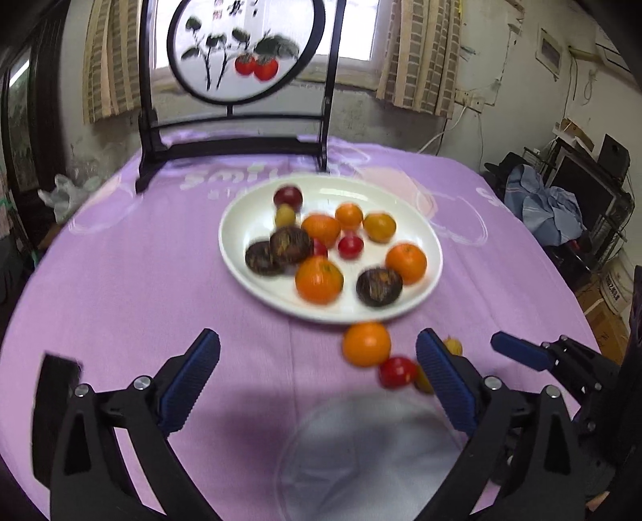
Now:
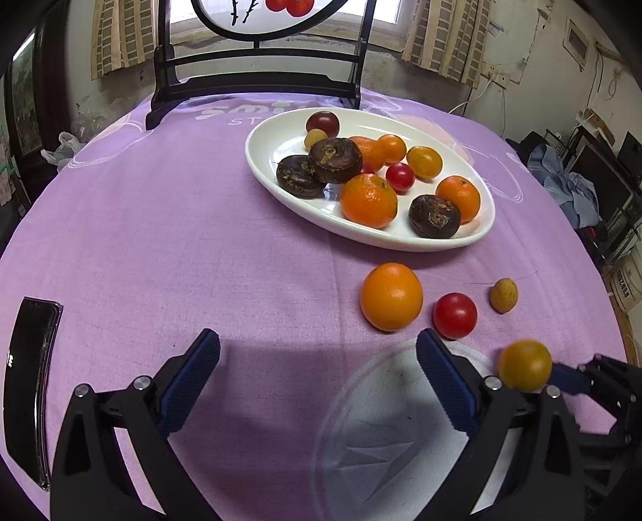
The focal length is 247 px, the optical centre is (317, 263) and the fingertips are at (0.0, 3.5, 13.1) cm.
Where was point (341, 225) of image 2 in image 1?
[290, 310]
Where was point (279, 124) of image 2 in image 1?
[248, 202]
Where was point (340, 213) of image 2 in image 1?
[294, 292]
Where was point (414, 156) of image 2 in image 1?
[369, 222]
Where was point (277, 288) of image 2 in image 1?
[247, 356]
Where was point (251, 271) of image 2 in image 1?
[227, 342]
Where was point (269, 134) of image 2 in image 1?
[240, 213]
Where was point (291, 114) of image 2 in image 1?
[260, 189]
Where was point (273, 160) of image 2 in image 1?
[244, 239]
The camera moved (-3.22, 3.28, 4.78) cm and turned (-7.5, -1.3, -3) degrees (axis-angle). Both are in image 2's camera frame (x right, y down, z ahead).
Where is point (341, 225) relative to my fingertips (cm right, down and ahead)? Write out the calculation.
Match in image 1: (290, 310)
Lens distortion: small
Corrected for the turn = (290, 310) rotated by (7.5, 1.3, 3) degrees = (295, 276)
Shift in y = 276 - 225 = 51 px
Pixels from centre = 276 - 263 = 13 px
Depth = (focal length × move down - pixels from centre × move ahead) / shift = (247 × 3.28 - 13 × 4.78) / 51 = (810.16 - 62.14) / 51 = 748.02 / 51 = 14.7 cm
Right of the camera = (x - centre x) × depth / focal length = (341 - 317) × 14.7 / 247 = 1.4 cm
Down from the camera = (y - centre y) × depth / focal length = (225 - 263) × 14.7 / 247 = -2.3 cm
From the fingertips = (right, down, depth) - fingertips = (1.4, -2.3, 14.7) - (0.0, 3.5, 13.1) = (1.4, -5.8, 1.6) cm
Between the fingers? no
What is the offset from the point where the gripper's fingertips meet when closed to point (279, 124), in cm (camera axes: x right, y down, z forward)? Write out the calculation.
Match in image 1: (248, 202)
Lens distortion: too large to triangulate
Depth by eye ≈ 24.6 cm
Right of the camera ≈ -4.3 cm
Down from the camera ≈ -15.8 cm
From the fingertips = (right, down, depth) - fingertips = (-4.3, -15.8, 24.6) - (0.0, 3.5, 13.1) = (-4.3, -19.3, 11.5) cm
Between the fingers? no
